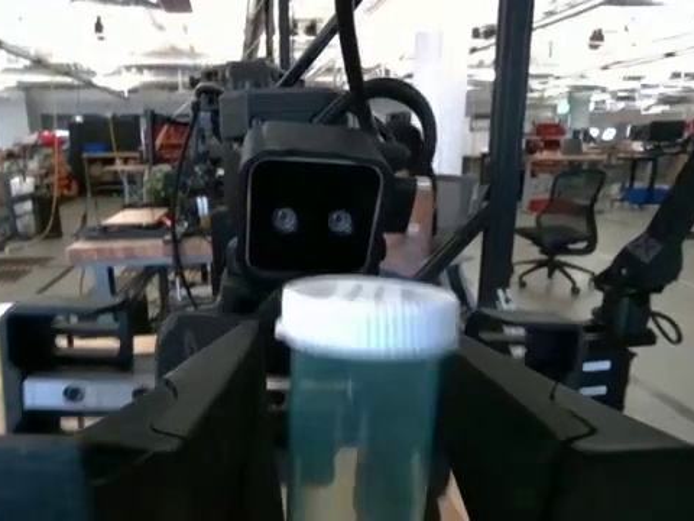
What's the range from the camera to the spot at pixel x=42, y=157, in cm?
485.5 cm
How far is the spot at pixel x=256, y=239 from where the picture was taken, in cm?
14.9 cm
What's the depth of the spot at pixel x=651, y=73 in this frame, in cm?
536.8 cm
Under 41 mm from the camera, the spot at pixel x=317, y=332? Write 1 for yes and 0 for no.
0
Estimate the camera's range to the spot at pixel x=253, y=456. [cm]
8.7 cm
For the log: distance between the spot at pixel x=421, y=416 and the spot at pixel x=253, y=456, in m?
0.032 m
